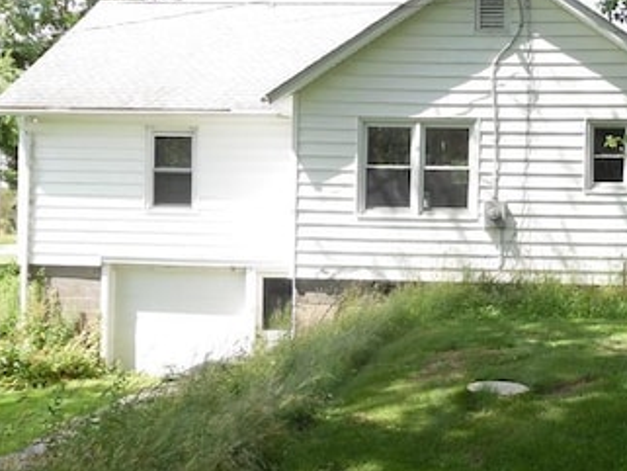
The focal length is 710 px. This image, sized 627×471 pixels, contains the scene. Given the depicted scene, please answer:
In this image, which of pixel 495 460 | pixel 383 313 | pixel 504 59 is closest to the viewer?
pixel 495 460

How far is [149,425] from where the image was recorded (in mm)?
5402

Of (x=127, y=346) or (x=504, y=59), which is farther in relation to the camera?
(x=127, y=346)

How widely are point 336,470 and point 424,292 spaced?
6046 mm

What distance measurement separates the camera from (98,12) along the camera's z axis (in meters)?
17.3

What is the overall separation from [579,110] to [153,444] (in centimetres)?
906

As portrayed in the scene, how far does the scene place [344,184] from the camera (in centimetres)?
1215

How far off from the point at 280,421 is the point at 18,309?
34.2ft

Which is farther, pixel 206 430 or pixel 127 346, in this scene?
pixel 127 346

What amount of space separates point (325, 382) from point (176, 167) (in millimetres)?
8089

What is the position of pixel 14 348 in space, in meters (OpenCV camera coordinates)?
(-5.26, 2.02, 13.77)

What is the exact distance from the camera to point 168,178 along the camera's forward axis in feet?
46.1

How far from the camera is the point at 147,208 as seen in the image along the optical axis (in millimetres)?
13980

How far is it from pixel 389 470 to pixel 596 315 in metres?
6.09

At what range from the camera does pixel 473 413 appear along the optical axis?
580cm

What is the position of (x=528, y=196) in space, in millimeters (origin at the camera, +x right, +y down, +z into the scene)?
(3601, -655, 11525)

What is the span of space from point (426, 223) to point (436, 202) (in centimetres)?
42

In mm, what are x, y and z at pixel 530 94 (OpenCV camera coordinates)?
(3619, -2351, 11456)

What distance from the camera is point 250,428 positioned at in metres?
5.26

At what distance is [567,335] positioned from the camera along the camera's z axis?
833 centimetres

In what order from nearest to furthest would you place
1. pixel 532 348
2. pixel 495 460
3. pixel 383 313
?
pixel 495 460
pixel 532 348
pixel 383 313

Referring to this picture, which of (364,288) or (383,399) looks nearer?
(383,399)

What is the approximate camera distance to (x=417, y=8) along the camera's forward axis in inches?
457
